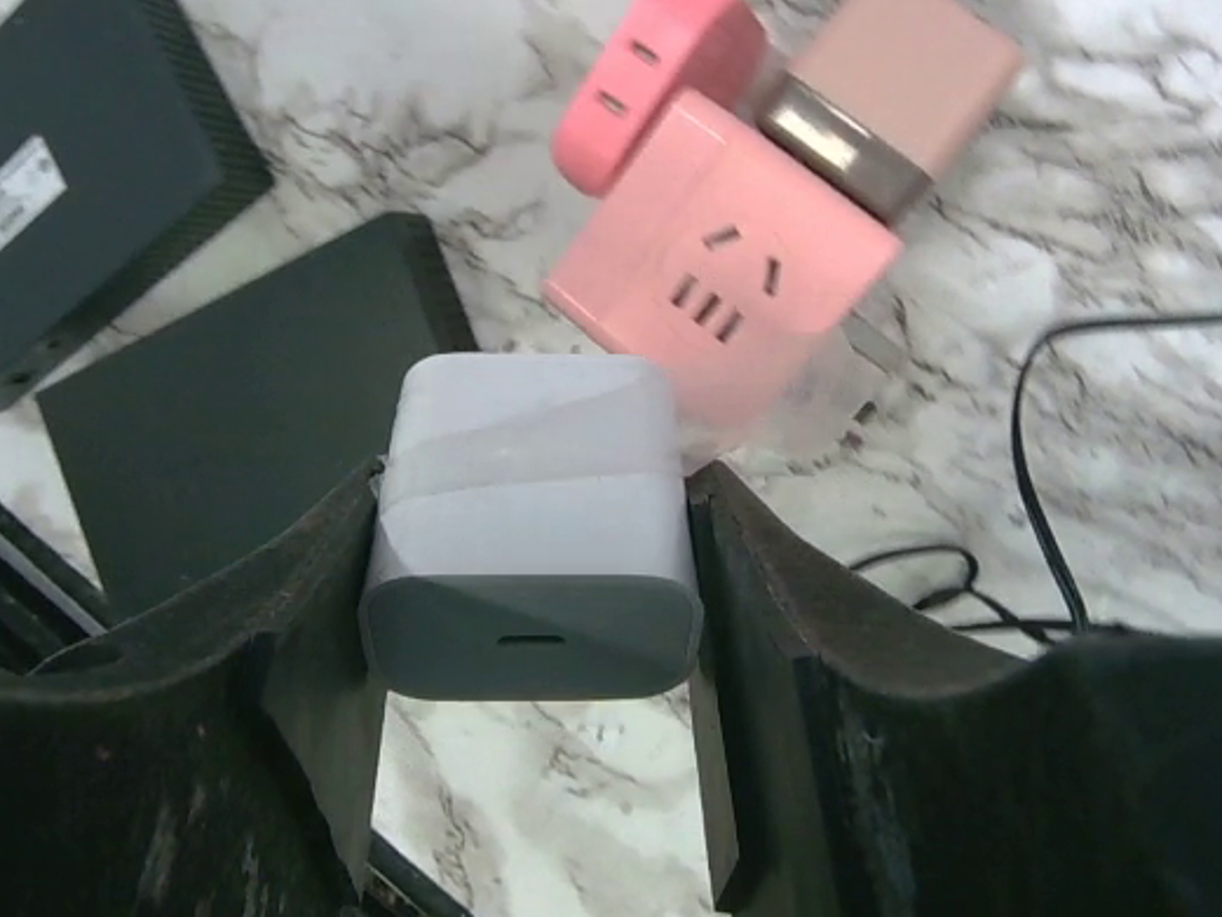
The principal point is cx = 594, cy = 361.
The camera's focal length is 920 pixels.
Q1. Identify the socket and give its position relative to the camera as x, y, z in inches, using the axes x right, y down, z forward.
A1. 1.1, -0.8, 7.9

